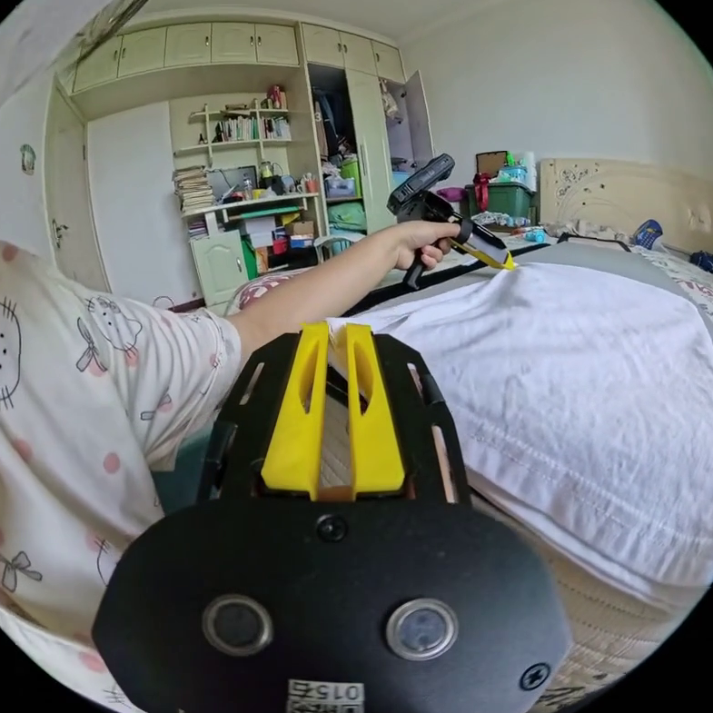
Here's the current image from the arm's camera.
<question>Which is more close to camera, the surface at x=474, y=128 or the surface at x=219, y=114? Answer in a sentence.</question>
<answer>It's the surface at x=219, y=114.</answer>
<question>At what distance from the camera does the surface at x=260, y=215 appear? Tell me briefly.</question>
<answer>Close to 2.57 m.</answer>
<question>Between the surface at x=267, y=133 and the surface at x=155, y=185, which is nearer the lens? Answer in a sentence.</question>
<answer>That would be the surface at x=155, y=185.</answer>
